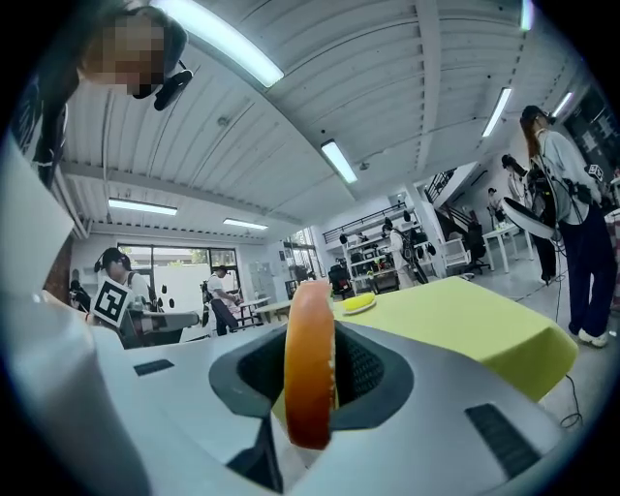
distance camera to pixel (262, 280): 471 cm
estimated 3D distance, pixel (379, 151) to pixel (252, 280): 476 cm
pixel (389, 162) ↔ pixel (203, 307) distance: 489 cm
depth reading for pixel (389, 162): 274 cm
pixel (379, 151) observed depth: 238 cm
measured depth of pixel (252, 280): 441 cm
